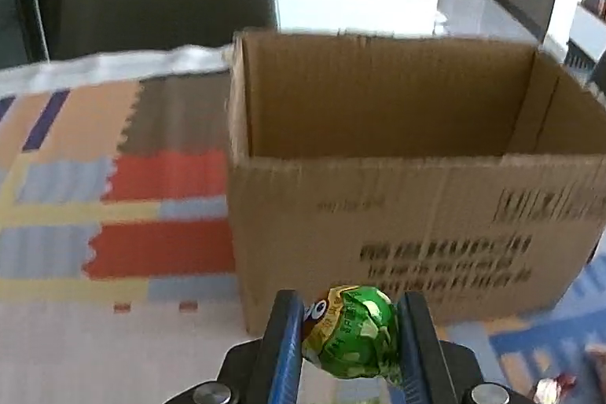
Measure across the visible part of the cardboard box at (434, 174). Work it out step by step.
Real span ≈ 19.3 cm
Endpoints: (434, 38), (434, 315)
Span in the image = 315 - 38 = 277 px
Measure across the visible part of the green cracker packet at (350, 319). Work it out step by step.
Real span ≈ 2.3 cm
Endpoints: (350, 285), (350, 378)
Span in the image = 378 - 285 = 93 px
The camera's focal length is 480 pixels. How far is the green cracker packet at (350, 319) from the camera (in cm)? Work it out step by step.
Distance = focal length × real span / span in the image = 480 × 2.3 / 93 = 11.9 cm
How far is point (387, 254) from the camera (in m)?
0.258
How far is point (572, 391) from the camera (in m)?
0.284
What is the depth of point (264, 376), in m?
0.081
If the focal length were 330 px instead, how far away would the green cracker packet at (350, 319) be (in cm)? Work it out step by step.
Distance = focal length × real span / span in the image = 330 × 2.3 / 93 = 8.2 cm
